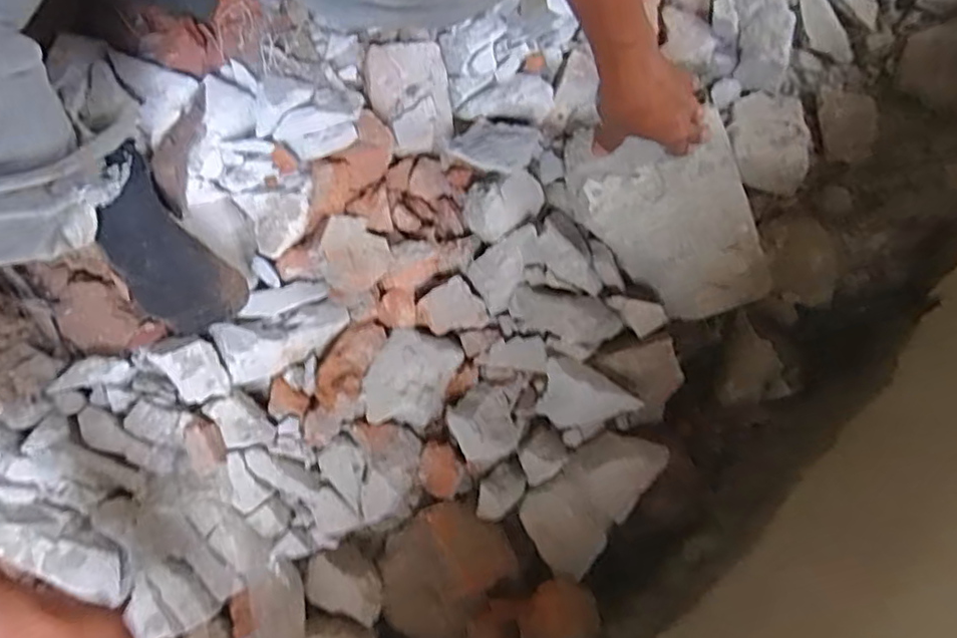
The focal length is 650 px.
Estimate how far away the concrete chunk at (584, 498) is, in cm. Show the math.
Opposite edges: (650, 441), (552, 572)
True size: about 16.3 cm
Apparent size = sqrt((650 - 552)^2 + (572 - 441)^2) = 164 px
Distance = focal length * true size / apparent size = 650 * 16.3 / 164 = 64.6 cm
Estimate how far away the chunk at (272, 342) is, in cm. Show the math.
Opposite edges: (218, 351), (348, 321)
True size: about 13.7 cm
Apparent size = sqrt((348 - 218)^2 + (351 - 321)^2) = 133 px
Distance = focal length * true size / apparent size = 650 * 13.7 / 133 = 67.0 cm
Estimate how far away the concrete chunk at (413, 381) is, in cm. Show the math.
Opposite edges: (418, 331), (377, 424)
True size: about 10.6 cm
Apparent size = sqrt((418 - 377)^2 + (424 - 331)^2) = 102 px
Distance = focal length * true size / apparent size = 650 * 10.6 / 102 = 67.5 cm
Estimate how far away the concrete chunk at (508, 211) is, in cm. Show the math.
Opposite edges: (467, 225), (537, 180)
True size: about 8.8 cm
Apparent size = sqrt((537 - 467)^2 + (225 - 180)^2) = 83 px
Distance = focal length * true size / apparent size = 650 * 8.8 / 83 = 68.9 cm
